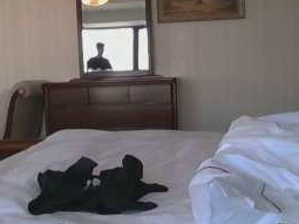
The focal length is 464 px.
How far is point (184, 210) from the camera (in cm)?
94.6
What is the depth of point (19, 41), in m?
4.321
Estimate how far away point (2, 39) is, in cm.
433.4
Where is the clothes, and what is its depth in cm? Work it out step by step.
Pixel: (95, 188)
Opposite edges: (40, 188), (155, 182)
Size in the image = sqrt((155 - 40)**2 + (188 - 182)**2) = 115 px
True size ~ 28.3 cm
Depth = focal length * true size / size in the image = 464 * 28.3 / 115 = 114.2 cm
